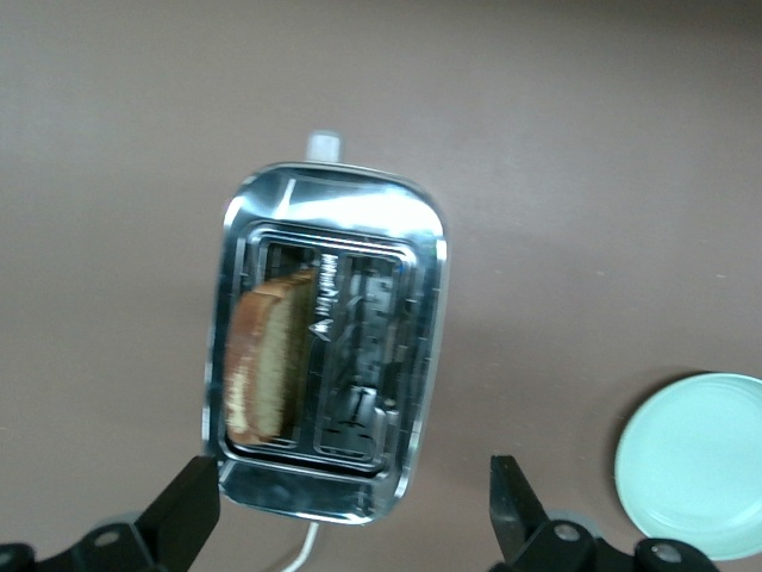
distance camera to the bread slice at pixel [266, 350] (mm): 281
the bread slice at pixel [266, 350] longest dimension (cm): 10.7
